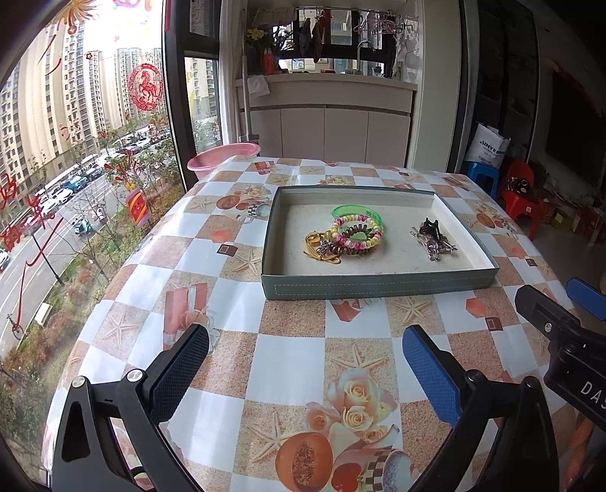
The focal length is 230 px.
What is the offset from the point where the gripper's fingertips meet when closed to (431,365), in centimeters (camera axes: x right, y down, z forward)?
(4.8, 0.5, -5.8)

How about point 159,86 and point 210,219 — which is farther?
point 159,86

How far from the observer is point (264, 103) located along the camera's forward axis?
1268mm

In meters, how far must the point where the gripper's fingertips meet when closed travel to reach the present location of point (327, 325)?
0.095

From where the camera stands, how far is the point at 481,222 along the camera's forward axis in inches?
14.37

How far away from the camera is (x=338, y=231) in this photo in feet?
0.941

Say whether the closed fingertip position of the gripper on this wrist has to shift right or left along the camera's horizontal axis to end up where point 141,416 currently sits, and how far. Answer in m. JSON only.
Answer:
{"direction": "left", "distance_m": 0.045}

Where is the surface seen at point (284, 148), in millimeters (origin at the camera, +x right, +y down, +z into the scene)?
(-148, -765, 1495)

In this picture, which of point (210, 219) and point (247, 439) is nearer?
point (247, 439)

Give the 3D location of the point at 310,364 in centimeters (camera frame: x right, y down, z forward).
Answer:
(0.5, 9.1, 18.8)

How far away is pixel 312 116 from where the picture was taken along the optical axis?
1323 mm

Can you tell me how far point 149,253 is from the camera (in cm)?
28.2

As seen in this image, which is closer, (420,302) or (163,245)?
(420,302)

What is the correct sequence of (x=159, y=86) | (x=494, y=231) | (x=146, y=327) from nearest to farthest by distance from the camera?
(x=146, y=327) → (x=494, y=231) → (x=159, y=86)

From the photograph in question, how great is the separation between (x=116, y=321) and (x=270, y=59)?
1.682 m

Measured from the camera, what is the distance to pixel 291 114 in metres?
1.316

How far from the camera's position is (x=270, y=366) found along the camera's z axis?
18.5cm

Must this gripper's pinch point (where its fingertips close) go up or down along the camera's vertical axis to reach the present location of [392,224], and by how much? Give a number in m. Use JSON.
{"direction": "up", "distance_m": 0.088}

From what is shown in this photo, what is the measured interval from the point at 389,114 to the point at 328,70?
76.4 centimetres

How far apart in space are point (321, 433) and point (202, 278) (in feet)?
0.683

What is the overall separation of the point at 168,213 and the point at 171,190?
87.6cm

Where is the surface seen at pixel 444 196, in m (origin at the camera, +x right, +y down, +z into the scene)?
(0.309, -0.138, 0.441)

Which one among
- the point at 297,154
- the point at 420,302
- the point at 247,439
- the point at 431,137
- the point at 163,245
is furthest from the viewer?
the point at 297,154

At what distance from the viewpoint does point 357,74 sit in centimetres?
142.3

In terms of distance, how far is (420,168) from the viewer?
1.350 metres

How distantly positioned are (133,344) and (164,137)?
114.5cm

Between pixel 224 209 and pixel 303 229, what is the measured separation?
0.148 meters
